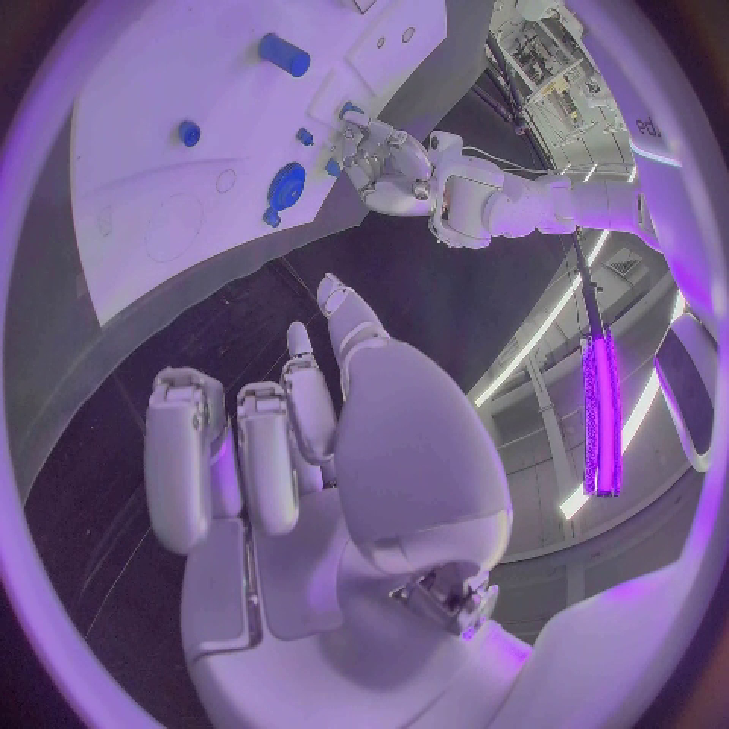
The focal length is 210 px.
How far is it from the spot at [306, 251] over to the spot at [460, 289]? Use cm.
about 86.2 cm
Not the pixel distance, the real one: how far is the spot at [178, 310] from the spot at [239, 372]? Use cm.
about 52.9 cm
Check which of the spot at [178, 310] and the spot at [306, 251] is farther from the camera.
the spot at [306, 251]
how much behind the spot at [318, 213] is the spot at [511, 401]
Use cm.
about 218.8 cm
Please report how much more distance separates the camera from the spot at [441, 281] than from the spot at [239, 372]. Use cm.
about 36.3 cm
